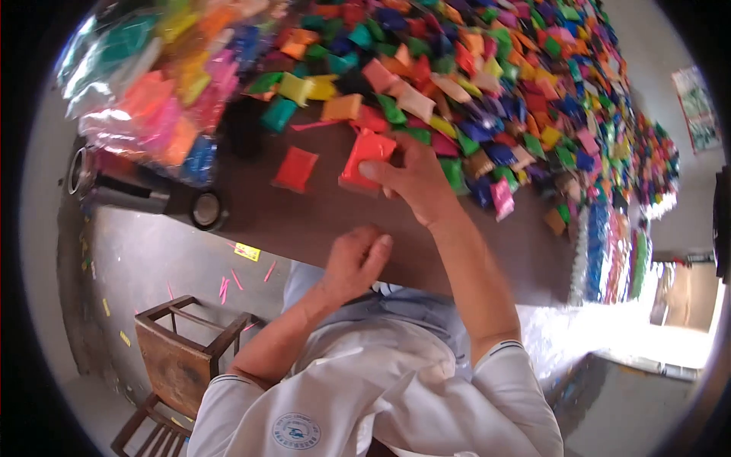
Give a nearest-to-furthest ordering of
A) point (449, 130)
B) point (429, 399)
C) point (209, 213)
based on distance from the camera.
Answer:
point (429, 399)
point (209, 213)
point (449, 130)

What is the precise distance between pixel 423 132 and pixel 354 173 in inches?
7.23

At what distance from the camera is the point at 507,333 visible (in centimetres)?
28.8

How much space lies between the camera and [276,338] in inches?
11.17

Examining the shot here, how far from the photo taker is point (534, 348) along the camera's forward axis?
1.836ft

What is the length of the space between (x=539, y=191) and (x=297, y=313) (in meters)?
0.521

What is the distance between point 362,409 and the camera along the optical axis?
0.213m

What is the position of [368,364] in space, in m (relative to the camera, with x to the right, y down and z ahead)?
(-0.013, 0.202, 0.294)

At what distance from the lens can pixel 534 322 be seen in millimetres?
578

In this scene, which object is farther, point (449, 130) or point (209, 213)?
point (449, 130)

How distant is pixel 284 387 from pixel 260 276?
0.799 metres

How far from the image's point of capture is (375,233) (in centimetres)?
30.7

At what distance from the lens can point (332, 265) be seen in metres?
0.311

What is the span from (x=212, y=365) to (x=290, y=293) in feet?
1.355

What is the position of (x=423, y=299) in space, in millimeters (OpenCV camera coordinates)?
(105, 170, 505)

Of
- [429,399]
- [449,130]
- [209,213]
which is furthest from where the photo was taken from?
[449,130]

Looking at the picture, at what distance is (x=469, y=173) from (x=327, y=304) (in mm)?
318

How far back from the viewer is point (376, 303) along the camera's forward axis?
1.500 ft

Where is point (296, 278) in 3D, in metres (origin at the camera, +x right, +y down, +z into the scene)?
(-0.162, 0.108, 0.444)

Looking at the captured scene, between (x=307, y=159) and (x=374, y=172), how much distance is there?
150mm

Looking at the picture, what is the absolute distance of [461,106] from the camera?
369 mm
